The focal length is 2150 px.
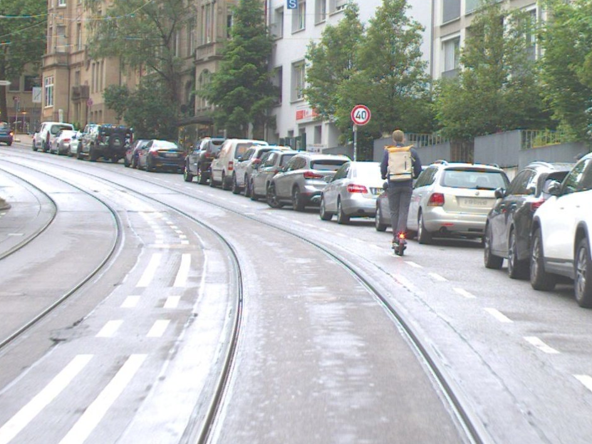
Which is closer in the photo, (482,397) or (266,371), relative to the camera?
(482,397)

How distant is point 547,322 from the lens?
61.8 ft

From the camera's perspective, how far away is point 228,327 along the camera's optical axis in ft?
57.7

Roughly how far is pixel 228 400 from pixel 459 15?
6753 centimetres

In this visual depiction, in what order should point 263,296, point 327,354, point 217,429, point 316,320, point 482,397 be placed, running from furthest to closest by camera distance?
point 263,296
point 316,320
point 327,354
point 482,397
point 217,429

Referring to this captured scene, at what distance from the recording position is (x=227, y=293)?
71.4ft

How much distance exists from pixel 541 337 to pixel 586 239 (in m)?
5.47

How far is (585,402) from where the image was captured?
12950 millimetres

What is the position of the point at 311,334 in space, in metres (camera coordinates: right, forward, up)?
(0.13, 17.43, -0.91)

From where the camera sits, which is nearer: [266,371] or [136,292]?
[266,371]

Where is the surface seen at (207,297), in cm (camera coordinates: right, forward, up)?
(-85, 2069, -72)

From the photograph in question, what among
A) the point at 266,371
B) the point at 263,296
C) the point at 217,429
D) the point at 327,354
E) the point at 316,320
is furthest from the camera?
the point at 263,296

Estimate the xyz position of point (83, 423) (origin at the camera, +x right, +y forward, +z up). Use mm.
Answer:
(-1155, 11780, -1090)

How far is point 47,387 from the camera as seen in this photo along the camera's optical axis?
13.6 meters

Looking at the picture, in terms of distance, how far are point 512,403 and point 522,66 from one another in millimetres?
43571

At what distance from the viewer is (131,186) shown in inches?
2721

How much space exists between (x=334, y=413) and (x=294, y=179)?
1959 inches

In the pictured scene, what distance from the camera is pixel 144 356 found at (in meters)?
15.3

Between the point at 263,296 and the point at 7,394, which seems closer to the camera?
the point at 7,394

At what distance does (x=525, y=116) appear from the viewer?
186 feet

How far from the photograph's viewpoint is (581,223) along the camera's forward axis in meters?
22.8

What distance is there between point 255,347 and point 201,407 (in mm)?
3779

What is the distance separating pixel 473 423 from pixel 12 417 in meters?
2.56
